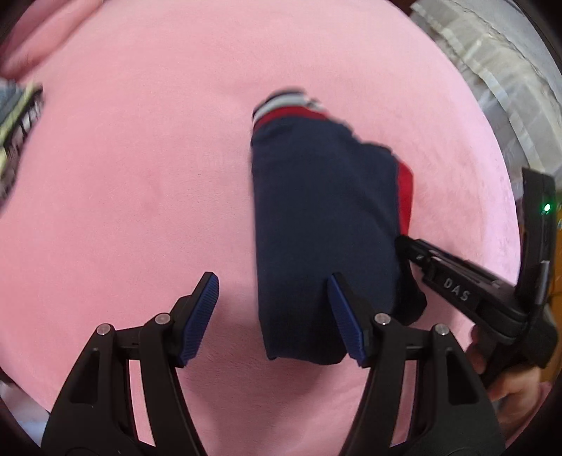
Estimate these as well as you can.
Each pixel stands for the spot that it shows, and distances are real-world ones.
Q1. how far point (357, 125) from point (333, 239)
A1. 13.6 cm.

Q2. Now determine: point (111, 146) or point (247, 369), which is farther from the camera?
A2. Point (111, 146).

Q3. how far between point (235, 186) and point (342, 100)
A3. 15.3 cm.

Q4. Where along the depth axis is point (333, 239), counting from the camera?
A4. 13.6 cm.

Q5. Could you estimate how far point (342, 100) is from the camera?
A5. 20.6 cm.

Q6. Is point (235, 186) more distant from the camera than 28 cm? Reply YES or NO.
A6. NO.

